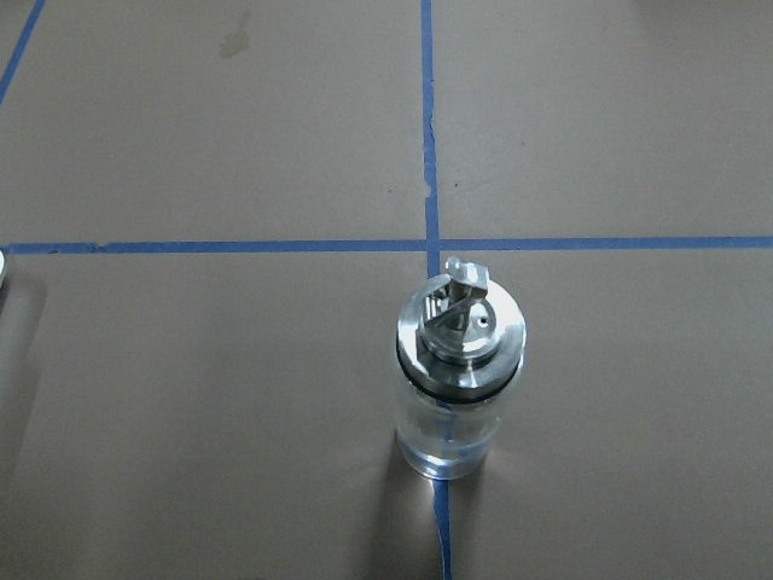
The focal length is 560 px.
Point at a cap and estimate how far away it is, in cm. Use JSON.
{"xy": [460, 326], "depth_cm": 21.5}
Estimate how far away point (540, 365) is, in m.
0.39
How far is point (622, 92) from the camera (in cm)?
50.7
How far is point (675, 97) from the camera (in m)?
0.50
